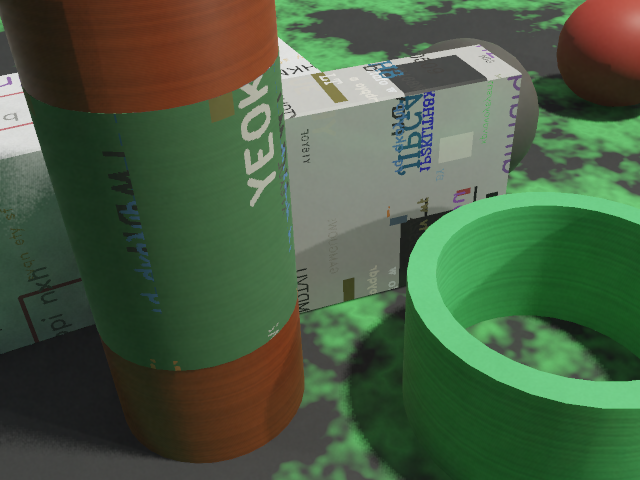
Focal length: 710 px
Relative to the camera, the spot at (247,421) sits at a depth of 8.1 inches.
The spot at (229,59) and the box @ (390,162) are 4.0 inches apart.
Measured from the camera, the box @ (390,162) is 9.3 inches away.
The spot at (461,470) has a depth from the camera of 7.8 inches.
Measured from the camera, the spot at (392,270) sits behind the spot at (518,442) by 3.5 inches.
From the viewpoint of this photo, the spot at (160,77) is 5.5 inches away.
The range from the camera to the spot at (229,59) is 5.7 inches.
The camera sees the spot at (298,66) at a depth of 10.3 inches.
